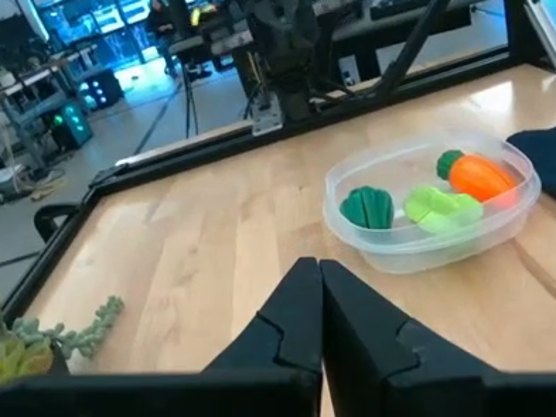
- the orange carrot at column 485, row 177 forward offset from the fingertips along the gripper's axis: 280 mm
- lateral correction for the orange carrot at column 485, row 177: Right
